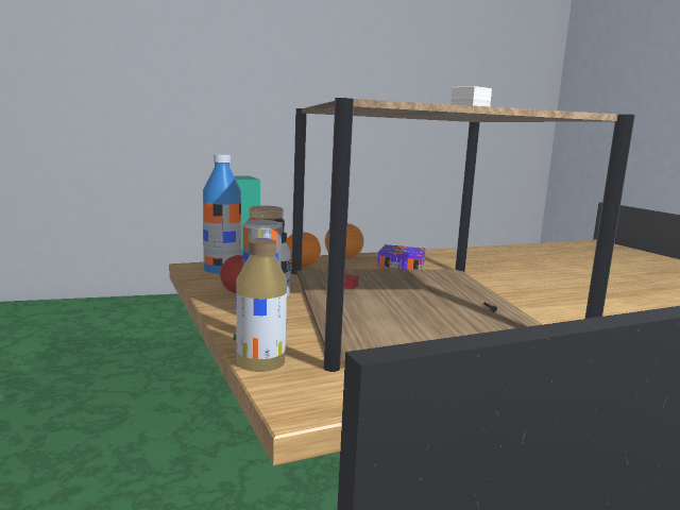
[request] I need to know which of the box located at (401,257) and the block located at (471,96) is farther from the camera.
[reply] the box
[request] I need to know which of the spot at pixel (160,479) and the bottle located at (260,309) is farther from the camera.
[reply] the spot at pixel (160,479)
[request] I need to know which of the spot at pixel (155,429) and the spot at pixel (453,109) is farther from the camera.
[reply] the spot at pixel (155,429)
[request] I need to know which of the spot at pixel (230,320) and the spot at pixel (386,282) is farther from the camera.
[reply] the spot at pixel (386,282)
